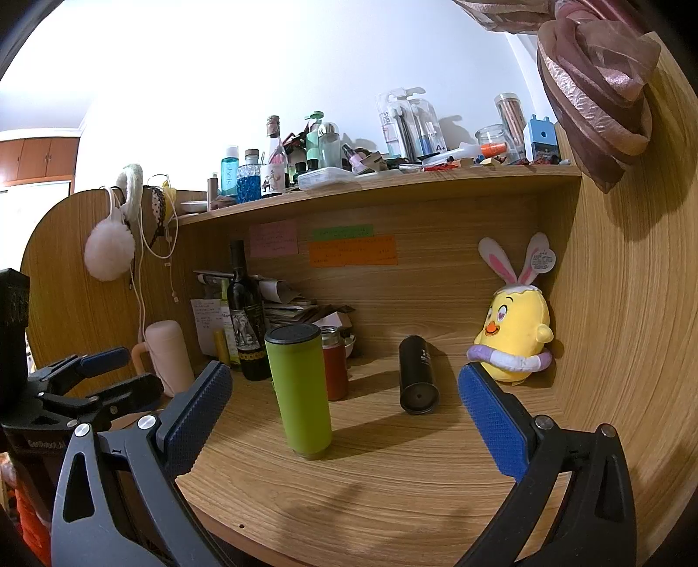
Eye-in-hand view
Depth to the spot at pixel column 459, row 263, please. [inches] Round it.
21

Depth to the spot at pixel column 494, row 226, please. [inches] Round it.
19

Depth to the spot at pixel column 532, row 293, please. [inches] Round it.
15

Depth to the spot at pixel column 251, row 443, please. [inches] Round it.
13

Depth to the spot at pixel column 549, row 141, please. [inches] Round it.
11

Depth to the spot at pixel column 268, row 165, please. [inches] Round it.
17

